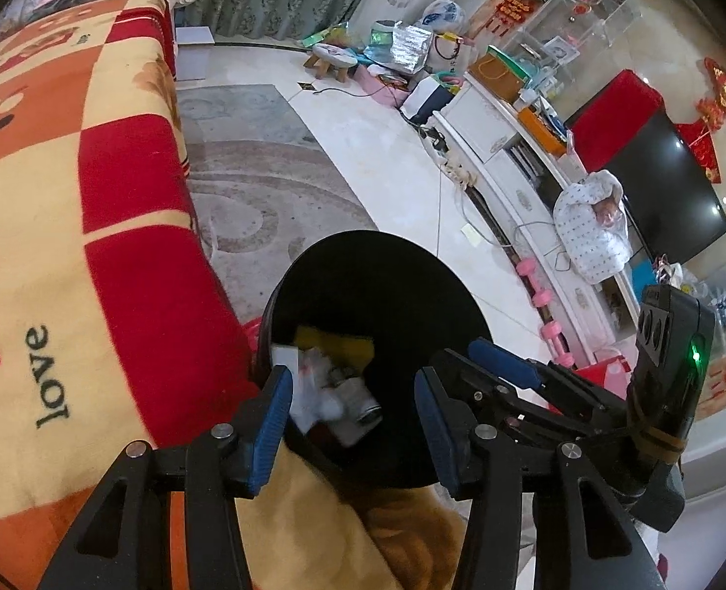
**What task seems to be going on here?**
A gripper seems to be handling a round bin with some items inside, perhaps to move it or to put something in or take something out.

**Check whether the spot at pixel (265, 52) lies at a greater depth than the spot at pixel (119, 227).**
yes

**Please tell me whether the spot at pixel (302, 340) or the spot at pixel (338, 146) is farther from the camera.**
The spot at pixel (338, 146) is further.

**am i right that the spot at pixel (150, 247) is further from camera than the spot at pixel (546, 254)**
no

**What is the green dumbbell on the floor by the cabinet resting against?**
The dumbbells on the floor by the cabinet are pink, not green.

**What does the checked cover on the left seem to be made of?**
It seems to be made of soft, fleecy fabric.

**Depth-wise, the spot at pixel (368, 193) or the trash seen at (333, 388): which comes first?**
The trash seen at (333, 388) is closer.

